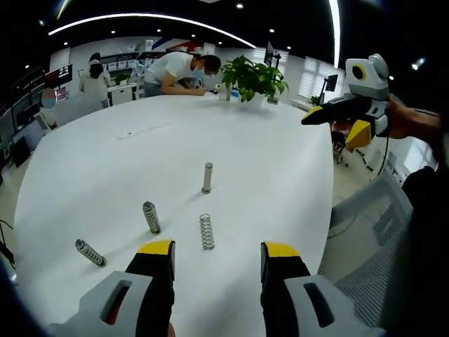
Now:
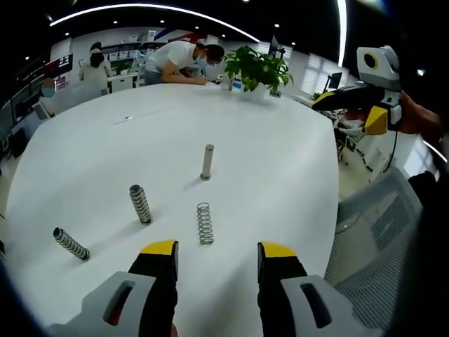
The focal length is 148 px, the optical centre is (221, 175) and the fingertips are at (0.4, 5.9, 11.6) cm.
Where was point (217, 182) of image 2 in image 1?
[218, 194]
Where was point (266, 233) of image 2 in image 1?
[265, 237]
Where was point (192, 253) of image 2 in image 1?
[196, 258]
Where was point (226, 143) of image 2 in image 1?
[226, 156]
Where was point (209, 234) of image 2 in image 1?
[210, 241]
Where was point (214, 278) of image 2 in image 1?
[216, 280]
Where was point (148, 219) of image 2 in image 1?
[158, 229]
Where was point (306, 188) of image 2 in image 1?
[300, 197]
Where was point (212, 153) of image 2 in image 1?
[211, 170]
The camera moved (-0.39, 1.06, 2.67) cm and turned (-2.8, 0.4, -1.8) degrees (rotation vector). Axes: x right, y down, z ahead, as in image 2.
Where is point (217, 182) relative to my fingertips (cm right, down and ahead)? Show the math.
Match in image 1: (218, 194)
Lens distortion: small
With the camera's turn undone = (218, 194) rotated by (2.8, -0.4, 1.8) degrees = (217, 187)
Disparity in y = 187 − 182 = 5 px, too small to triangulate
Estimated depth ≈ 23.3 cm
Right of the camera = (x − centre x) × depth / focal length = (217 − 221) × 23.3 / 148 = -0.6 cm
Down from the camera = (y − centre y) × depth / focal length = (182 − 175) × 23.3 / 148 = 1.1 cm
From the fingertips = (right, down, depth) − fingertips = (-0.6, 1.1, 23.3) − (0.4, 5.9, 11.6) = (-1.0, -4.8, 11.7) cm
Would closing now pinch that exact spot? no
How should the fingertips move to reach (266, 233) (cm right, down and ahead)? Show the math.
Match in image 1: (265, 237)
Lens distortion: small
With the camera's turn undone = (265, 237) rotated by (2.8, -0.4, 1.8) degrees = (261, 230)
Disparity in x = 261 − 266 = -5 px, too small to triangulate
Estimated depth ≈ 17.7 cm
Right of the camera ≈ 5.9 cm
Down from the camera ≈ 7.6 cm
From the fingertips = (right, down, depth) − fingertips = (5.9, 7.6, 17.7) − (0.4, 5.9, 11.6) = (5.5, 1.7, 6.1) cm
Would closing now pinch that exact spot? no
